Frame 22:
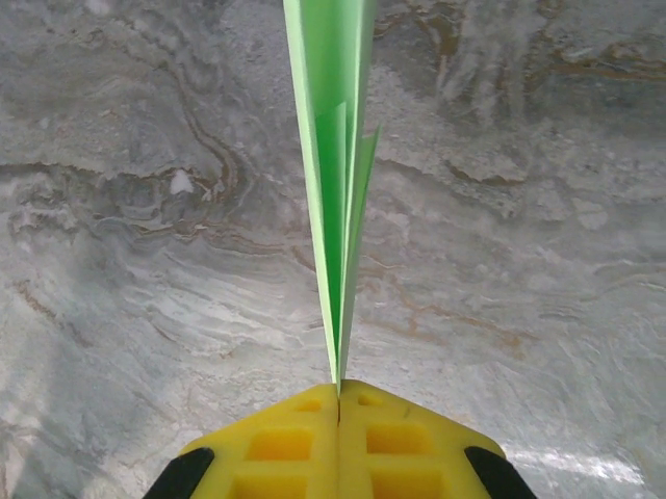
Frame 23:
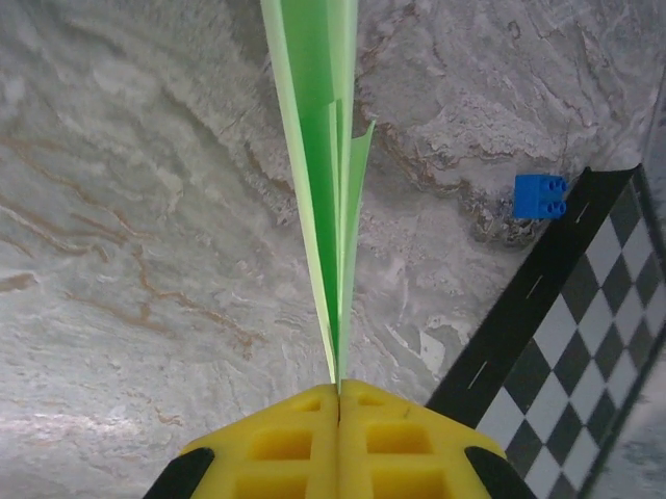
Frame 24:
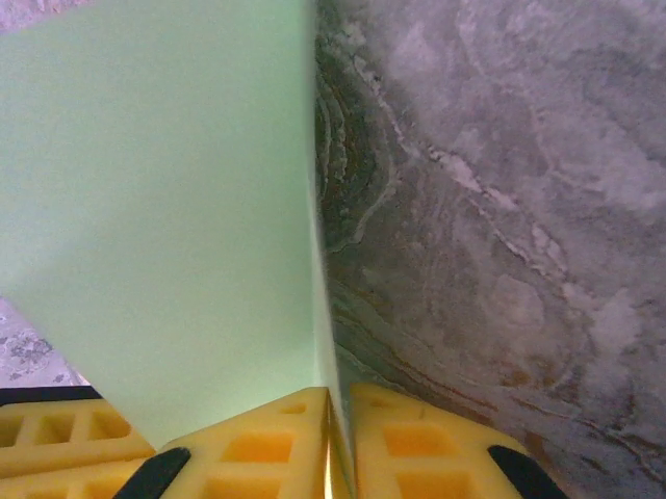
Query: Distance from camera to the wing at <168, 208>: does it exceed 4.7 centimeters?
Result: yes
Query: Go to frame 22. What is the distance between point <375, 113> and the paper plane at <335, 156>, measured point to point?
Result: approx. 15.9 centimeters
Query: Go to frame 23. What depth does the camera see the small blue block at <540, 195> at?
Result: approx. 29.2 centimeters
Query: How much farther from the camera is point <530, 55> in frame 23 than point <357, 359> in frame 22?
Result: 6.2 centimeters
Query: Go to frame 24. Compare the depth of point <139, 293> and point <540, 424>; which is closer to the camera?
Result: point <540, 424>
